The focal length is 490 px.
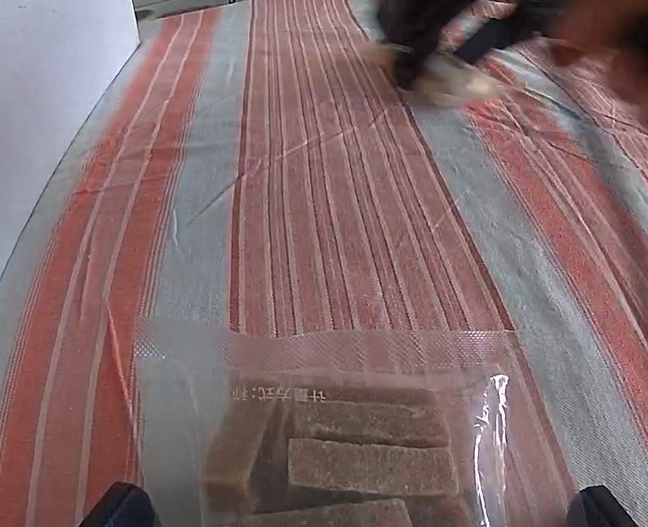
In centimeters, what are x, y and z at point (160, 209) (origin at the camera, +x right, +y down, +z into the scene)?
(-6.6, -2.3, 18.8)

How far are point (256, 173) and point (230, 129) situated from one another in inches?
1.77

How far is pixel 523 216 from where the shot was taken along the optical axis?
17.7 centimetres

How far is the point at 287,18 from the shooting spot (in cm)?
37.3

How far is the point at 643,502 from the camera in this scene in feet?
0.31

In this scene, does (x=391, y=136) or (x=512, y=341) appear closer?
(x=512, y=341)

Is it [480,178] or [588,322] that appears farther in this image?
[480,178]

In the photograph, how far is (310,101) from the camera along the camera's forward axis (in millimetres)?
250

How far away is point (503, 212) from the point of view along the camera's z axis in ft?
0.58

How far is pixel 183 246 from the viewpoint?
0.562 feet

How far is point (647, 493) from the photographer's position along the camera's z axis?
0.10 meters

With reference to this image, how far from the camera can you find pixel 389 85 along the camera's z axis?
0.862 feet

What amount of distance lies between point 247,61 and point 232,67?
0.01 metres

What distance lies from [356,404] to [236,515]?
3.6 centimetres

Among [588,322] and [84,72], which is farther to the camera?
[84,72]

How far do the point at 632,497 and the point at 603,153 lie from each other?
0.18m

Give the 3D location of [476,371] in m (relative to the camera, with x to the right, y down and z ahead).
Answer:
(0.042, 0.029, 0.128)

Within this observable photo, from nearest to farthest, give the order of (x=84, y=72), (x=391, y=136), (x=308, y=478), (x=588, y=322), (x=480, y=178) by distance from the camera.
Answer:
(x=308, y=478), (x=588, y=322), (x=480, y=178), (x=391, y=136), (x=84, y=72)

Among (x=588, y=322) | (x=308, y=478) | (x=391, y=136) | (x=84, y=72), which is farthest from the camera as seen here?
(x=84, y=72)

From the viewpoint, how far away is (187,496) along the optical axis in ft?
0.35

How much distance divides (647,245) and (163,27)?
0.41m

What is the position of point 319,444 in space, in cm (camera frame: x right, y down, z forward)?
(-0.1, 3.7, 9.6)

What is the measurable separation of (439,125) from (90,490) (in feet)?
0.69
